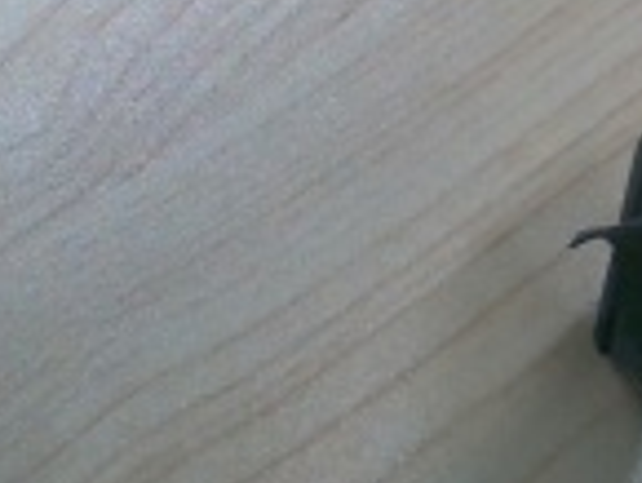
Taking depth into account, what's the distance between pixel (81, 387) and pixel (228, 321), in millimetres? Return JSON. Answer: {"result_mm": 17}
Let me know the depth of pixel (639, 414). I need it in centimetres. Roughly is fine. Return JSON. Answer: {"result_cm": 11}
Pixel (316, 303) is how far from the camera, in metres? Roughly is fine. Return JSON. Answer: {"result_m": 0.10}
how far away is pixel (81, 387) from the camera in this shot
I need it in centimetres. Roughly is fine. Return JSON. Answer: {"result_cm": 10}
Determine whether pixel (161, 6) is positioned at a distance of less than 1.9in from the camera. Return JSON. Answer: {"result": false}
